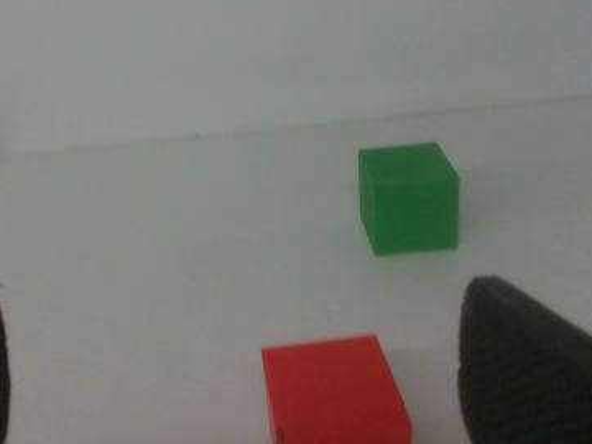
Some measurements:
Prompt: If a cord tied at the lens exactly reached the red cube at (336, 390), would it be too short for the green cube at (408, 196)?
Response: Yes

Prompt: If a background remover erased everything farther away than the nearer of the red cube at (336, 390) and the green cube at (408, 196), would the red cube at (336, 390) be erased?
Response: No

